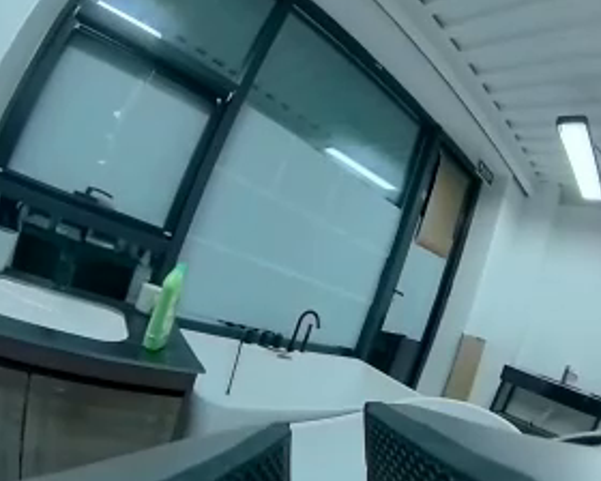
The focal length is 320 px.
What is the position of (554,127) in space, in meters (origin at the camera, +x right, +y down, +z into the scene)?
(2.131, -0.985, 2.200)

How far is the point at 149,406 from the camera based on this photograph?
0.70 m

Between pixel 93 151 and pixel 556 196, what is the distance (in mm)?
4105

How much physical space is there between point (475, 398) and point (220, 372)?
9.148 feet

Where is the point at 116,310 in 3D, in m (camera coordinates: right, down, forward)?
(-0.583, 0.216, 0.950)

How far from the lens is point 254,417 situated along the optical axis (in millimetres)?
1044

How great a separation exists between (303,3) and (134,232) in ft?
5.44

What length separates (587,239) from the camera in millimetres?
2647

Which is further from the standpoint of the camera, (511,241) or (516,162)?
(511,241)

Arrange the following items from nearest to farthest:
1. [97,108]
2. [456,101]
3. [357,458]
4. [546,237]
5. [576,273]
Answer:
[357,458], [97,108], [456,101], [576,273], [546,237]

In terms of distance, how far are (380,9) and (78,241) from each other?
2067 millimetres

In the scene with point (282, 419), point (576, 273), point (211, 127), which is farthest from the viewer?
point (576, 273)

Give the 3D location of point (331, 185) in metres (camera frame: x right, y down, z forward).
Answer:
(0.204, -0.366, 2.124)

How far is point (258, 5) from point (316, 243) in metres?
1.53

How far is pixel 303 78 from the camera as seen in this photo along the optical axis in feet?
6.32

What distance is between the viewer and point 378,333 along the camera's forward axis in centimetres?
253.0

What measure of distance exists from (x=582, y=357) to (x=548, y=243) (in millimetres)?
1267

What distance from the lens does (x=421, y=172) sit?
2547 mm

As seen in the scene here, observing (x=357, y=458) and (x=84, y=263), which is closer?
(x=357, y=458)

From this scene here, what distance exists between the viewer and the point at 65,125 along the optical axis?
1.28 meters

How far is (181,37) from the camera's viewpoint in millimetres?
1506

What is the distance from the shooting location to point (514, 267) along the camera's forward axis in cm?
304.7
